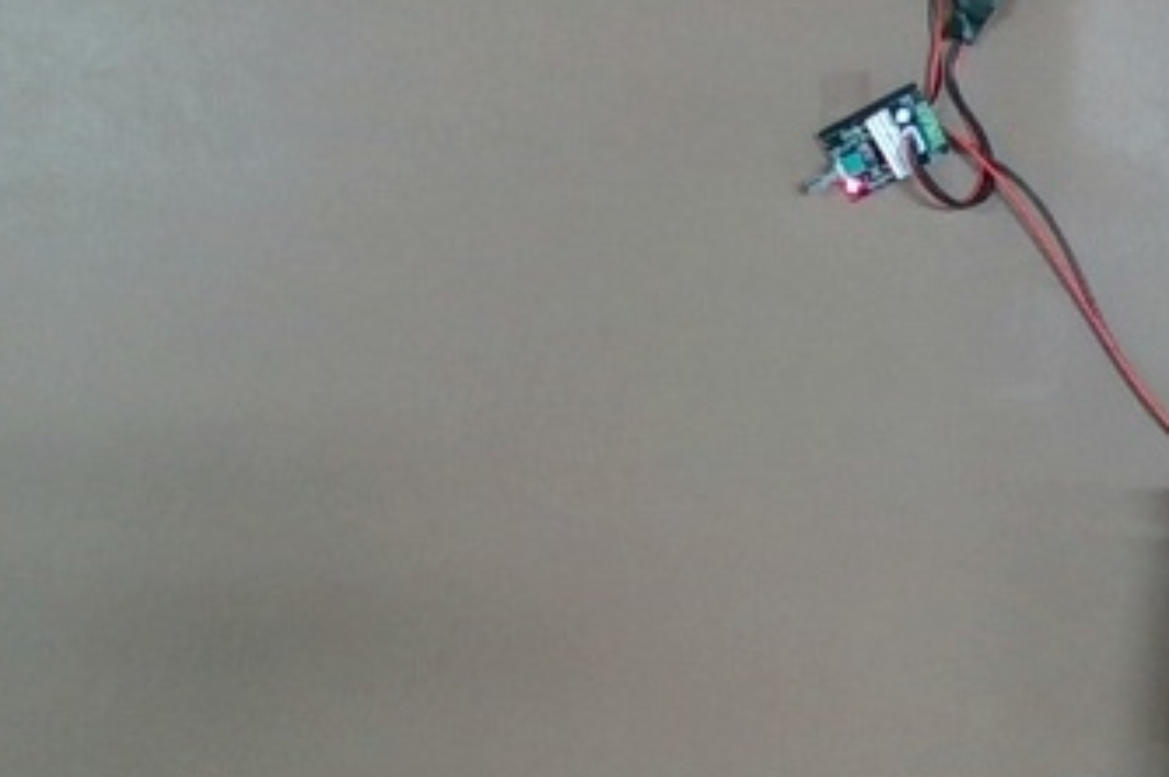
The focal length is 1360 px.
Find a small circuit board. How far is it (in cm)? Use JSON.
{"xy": [894, 134], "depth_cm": 60.1}
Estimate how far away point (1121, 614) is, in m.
0.62
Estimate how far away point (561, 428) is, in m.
0.61
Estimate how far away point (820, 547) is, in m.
0.62
